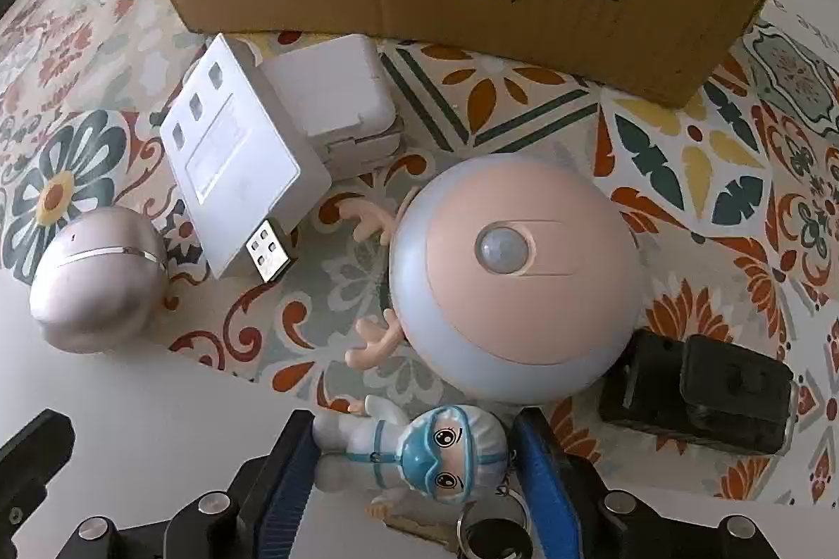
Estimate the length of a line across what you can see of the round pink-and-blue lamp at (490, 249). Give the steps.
True size ≈ 6.4 cm
Edges: (486, 156), (497, 401)
Size in pixels = √((497 − 486)² + (401 − 156)²) = 245 px
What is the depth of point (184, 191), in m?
0.130
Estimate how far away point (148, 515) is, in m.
0.121
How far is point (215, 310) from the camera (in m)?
0.136
